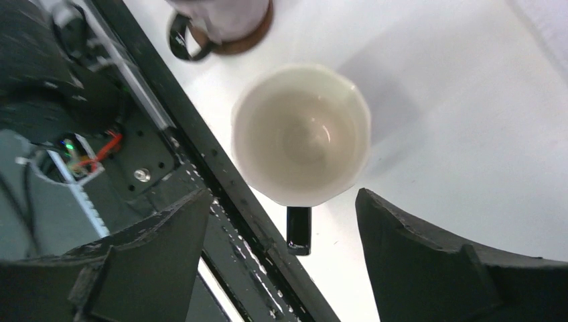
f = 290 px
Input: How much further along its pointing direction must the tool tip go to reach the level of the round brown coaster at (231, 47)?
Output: 0.193 metres
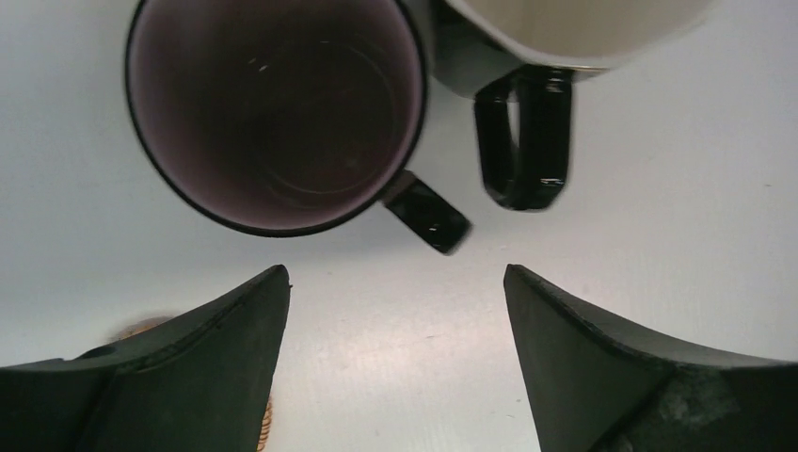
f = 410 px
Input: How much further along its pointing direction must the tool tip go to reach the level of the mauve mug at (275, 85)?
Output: 0.094 metres
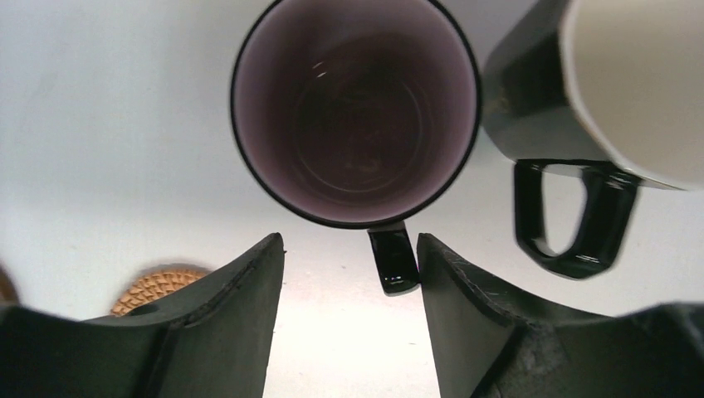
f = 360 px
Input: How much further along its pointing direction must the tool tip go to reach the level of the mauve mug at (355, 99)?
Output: 0.086 metres
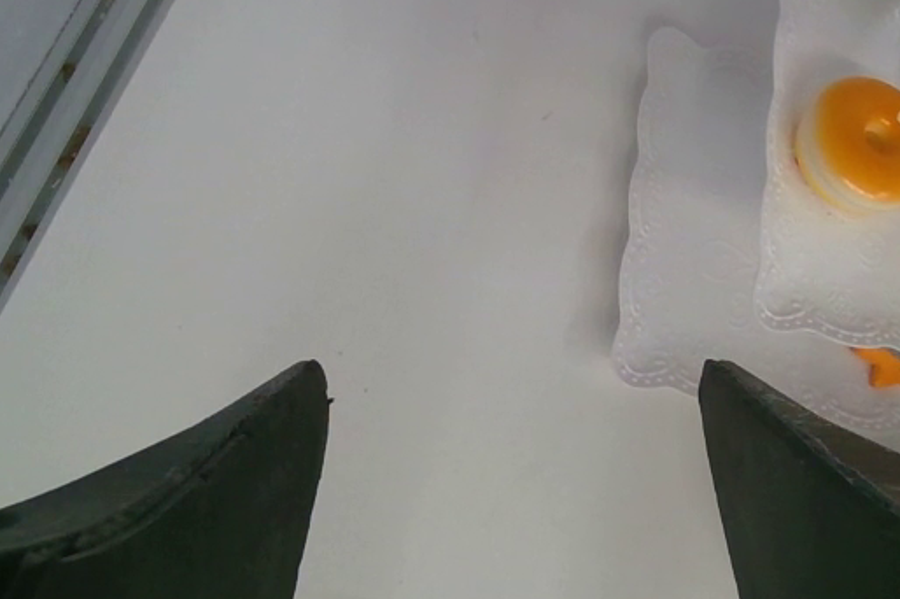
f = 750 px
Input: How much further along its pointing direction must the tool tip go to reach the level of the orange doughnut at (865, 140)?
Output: 0.195 metres
